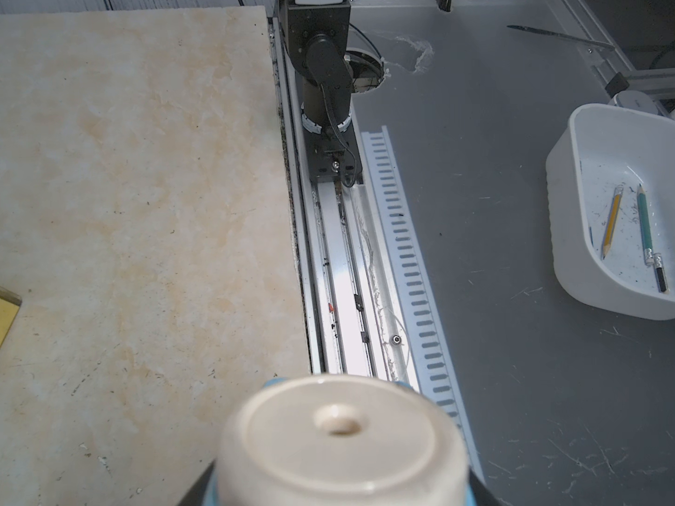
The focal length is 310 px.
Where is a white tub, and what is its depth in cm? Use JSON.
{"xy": [618, 146], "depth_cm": 41.5}
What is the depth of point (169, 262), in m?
0.349
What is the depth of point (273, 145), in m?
0.421
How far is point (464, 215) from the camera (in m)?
0.393
